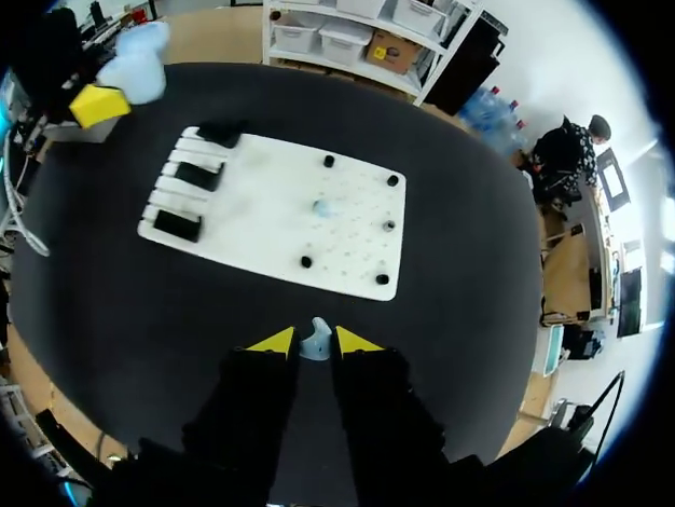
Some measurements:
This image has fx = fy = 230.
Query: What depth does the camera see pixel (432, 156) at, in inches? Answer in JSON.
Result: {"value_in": 11.9}
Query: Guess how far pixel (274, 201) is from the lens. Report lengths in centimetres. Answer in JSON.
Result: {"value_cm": 22.9}
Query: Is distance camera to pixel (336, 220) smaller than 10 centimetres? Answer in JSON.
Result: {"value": false}
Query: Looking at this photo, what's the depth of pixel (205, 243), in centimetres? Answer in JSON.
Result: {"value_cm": 20.4}
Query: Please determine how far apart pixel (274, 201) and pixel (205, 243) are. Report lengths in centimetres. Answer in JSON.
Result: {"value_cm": 8.5}
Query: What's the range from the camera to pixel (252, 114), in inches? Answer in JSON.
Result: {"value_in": 10.0}
